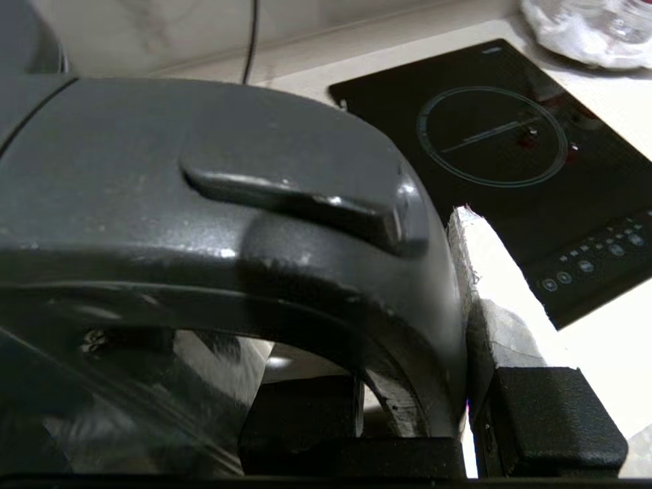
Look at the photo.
the surface at (623, 140) depth (from camera): 21.2 inches
the surface at (437, 187) camera range: 19.8 inches
farther item, the surface at (498, 54) vs the surface at (518, 404): the surface at (498, 54)
Euclidean the surface at (623, 140)–the surface at (316, 20): 17.3 inches
Euclidean distance the surface at (80, 28) to the surface at (437, 187): 17.1 inches
lens-to-surface at (329, 89) distance: 24.2 inches
